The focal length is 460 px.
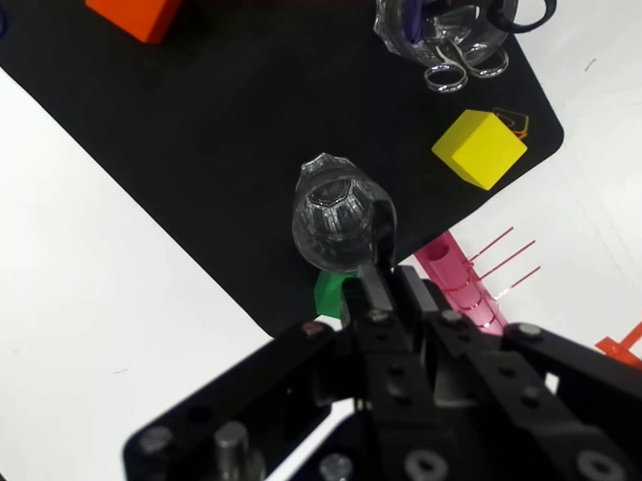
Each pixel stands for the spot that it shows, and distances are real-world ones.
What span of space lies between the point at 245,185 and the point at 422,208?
182 mm

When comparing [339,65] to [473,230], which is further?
[473,230]

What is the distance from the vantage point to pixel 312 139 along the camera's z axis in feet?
1.431

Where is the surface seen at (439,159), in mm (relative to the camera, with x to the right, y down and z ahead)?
(116, -80, 458)

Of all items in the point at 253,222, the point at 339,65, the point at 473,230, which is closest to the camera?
the point at 339,65

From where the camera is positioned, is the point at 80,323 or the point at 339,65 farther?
the point at 80,323

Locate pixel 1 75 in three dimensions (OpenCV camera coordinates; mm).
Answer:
(-279, -144, 385)

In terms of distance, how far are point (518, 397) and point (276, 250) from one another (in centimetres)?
39.9

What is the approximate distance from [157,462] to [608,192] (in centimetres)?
53.8

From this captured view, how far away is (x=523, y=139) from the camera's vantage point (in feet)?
1.507

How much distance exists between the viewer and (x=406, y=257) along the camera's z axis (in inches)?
19.58

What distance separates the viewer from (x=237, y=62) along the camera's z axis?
40.3cm

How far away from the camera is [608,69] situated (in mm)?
443

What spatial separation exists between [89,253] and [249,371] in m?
0.419

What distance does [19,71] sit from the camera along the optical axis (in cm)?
38.5

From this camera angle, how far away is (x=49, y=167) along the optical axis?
420 millimetres

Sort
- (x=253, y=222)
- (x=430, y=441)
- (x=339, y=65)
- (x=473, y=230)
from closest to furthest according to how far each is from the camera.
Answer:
1. (x=430, y=441)
2. (x=339, y=65)
3. (x=253, y=222)
4. (x=473, y=230)

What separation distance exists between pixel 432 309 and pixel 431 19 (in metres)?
0.240

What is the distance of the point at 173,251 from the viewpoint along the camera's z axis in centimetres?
46.6

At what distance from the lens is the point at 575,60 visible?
0.436 metres

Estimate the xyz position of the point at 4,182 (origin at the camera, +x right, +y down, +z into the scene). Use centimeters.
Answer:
(-30.1, -5.6, 42.1)

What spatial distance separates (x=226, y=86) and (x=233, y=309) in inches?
9.24

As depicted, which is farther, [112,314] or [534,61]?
[112,314]
